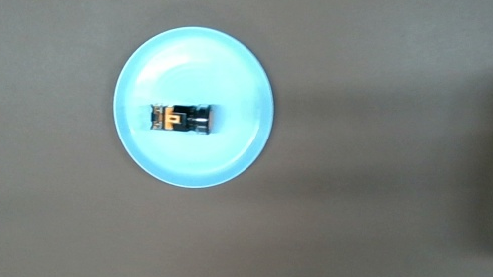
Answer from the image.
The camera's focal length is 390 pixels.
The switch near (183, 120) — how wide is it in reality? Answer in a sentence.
It measures about 2.8cm.
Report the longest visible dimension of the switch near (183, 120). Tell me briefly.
6.5cm end to end.
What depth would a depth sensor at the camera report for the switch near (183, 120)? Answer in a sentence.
The switch near (183, 120) sits about 43.2cm away.
